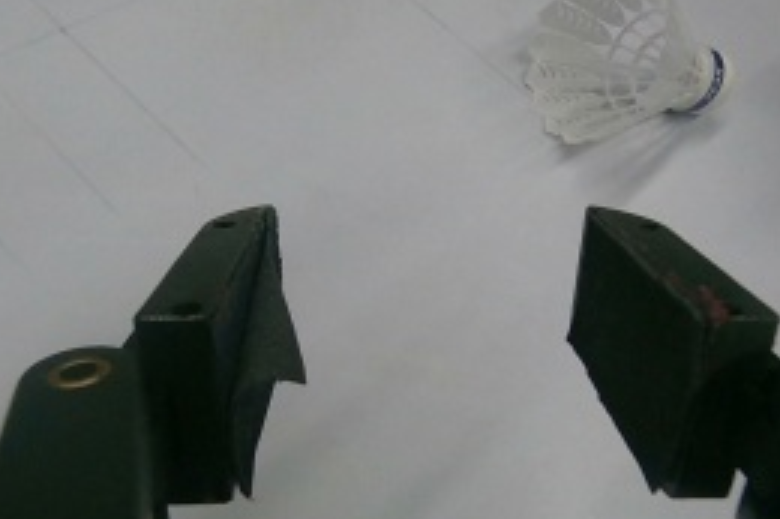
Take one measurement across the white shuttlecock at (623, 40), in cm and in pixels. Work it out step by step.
Actual size: about 6.0 cm
Opposite edges: (528, 67), (684, 24)
Size in the image = sqrt((684 - 528)^2 + (67 - 24)^2) = 162 px
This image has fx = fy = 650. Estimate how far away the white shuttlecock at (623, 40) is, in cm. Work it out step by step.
Depth = focal length * actual size / size in the image = 650 * 6.0 / 162 = 24.1 cm
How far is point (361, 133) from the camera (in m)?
0.226
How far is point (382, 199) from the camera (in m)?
0.214
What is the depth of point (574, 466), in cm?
18.5
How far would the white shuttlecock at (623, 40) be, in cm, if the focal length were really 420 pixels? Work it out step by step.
Depth = focal length * actual size / size in the image = 420 * 6.0 / 162 = 15.6 cm
